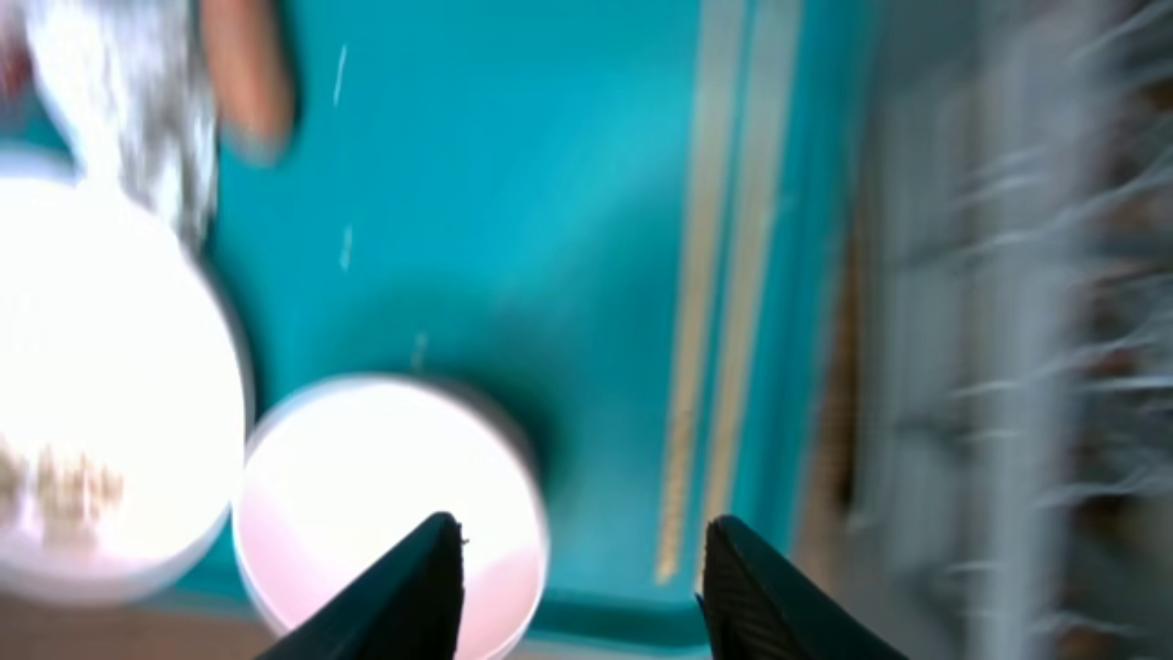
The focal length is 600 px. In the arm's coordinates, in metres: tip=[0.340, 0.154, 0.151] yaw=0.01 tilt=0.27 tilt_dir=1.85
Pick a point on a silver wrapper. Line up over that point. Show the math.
Silver wrapper: at (123, 88)
Going straight down, the gripper lands at: (610, 353)
Error right in the image ≈ -0.171 m
Error up in the image ≈ 0.098 m
Image right, in the arm's axes = (cos(yaw), sin(yaw)) = (cos(0.01), sin(0.01)) = (1.000, 0.010)
Image up, in the arm's axes = (-sin(yaw), cos(yaw)) = (-0.010, 1.000)
Move = error right × image right + error up × image up = -0.171 × (1.000, 0.010) + 0.098 × (-0.010, 1.000) = (-0.172, 0.096) m
Target = tip + move = (0.340, 0.154) + (-0.172, 0.096) = (0.168, 0.250) m
Distance to move = √((-0.172)² + 0.096²) = 0.197 m
Already lined up (within 0.02 m)? 0.197 ≥ 0.02, so no
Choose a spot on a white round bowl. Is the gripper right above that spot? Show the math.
White round bowl: at (376, 455)
Going straight down, the gripper lands at: (610, 353)
Error right in the image ≈ -0.096 m
Error up in the image ≈ -0.045 m
Image right, in the arm's axes = (cos(yaw), sin(yaw)) = (cos(0.01), sin(0.01)) = (1.000, 0.010)
Image up, in the arm's axes = (-sin(yaw), cos(yaw)) = (-0.010, 1.000)
Move = error right × image right + error up × image up = -0.096 × (1.000, 0.010) + (-0.045) × (-0.010, 1.000) = (-0.096, -0.046) m
Target = tip + move = (0.340, 0.154) + (-0.096, -0.046) = (0.244, 0.108) m
Distance to move = √((-0.096)² + (-0.046)²) = 0.106 m
Lined up (within 0.02 m)? 0.106 ≥ 0.02, so no
